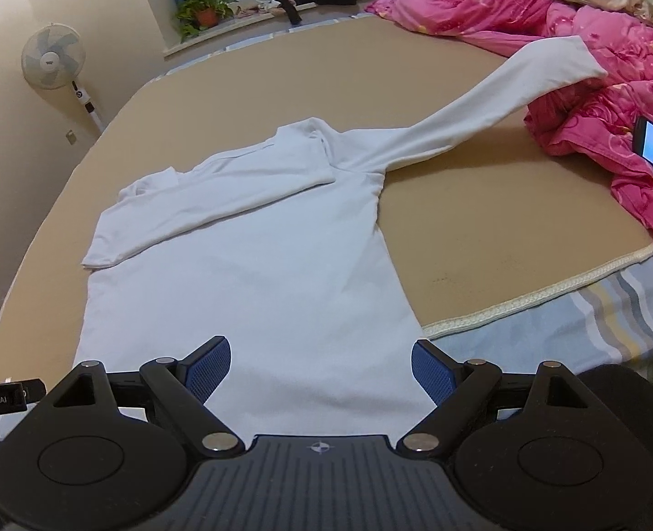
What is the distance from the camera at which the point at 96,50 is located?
5.097 ft

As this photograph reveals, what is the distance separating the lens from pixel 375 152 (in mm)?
515

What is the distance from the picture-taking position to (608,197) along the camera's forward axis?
0.403m

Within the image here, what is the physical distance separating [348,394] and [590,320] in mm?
283

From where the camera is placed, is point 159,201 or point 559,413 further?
point 159,201

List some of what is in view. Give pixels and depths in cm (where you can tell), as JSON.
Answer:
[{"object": "striped bedsheet", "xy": [598, 322], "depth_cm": 29.4}, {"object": "chest", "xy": [256, 249], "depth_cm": 45.4}, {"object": "standing fan", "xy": [54, 59]}, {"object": "potted plant", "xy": [204, 9], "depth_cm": 189.5}, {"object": "pink quilt", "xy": [621, 75]}]

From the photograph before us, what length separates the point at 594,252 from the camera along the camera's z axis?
352 millimetres

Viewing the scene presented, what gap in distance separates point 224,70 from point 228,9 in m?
1.460

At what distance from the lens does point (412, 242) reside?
1.383 feet

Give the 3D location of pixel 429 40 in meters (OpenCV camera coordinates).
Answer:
(0.364, -0.786, 0.975)

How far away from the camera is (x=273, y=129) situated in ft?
2.257

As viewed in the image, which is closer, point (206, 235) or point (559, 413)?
point (559, 413)

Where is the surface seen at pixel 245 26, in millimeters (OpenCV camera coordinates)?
(-541, -1597, 1838)

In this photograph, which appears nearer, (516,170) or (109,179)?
(516,170)

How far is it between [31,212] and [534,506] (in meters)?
2.284

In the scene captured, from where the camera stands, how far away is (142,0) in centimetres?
144.2

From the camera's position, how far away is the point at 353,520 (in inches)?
1.55

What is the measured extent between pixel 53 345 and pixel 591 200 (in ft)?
2.940
